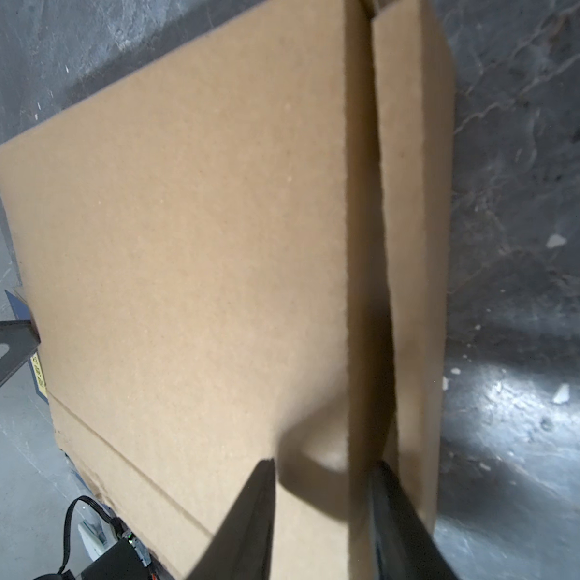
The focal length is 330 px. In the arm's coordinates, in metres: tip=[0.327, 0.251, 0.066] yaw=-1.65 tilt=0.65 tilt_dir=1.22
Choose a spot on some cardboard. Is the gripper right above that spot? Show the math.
Cardboard: pixel (193, 196)
Going straight down, the gripper lands at: (318, 477)
Gap right in the image ≈ -0.043 m
Gap up in the image ≈ 0.073 m
Image right, in the arm's axes = (cos(yaw), sin(yaw)) = (cos(-1.65), sin(-1.65)) = (-0.079, -0.997)
Image up, in the arm's axes = (-sin(yaw), cos(yaw)) = (0.997, -0.079)
Move = gap right × image right + gap up × image up = -0.043 × (-0.079, -0.997) + 0.073 × (0.997, -0.079) = (0.076, 0.037) m
Target = tip + move = (0.327, 0.251) + (0.076, 0.037) = (0.403, 0.288) m
Length of the move = √(0.076² + 0.037²) = 0.085 m
Lined up (within 0.02 m)? 0.085 ≥ 0.02, so no
